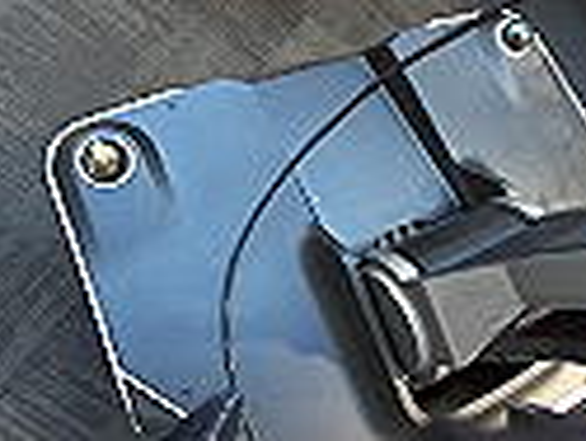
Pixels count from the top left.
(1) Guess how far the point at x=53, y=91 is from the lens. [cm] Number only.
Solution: 66.2
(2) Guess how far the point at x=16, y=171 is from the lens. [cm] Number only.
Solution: 62.8
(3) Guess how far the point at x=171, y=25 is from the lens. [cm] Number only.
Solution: 74.4
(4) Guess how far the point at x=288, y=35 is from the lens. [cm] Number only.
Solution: 81.5
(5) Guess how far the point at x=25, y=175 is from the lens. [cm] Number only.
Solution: 63.1
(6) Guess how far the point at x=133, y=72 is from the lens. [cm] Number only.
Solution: 70.6
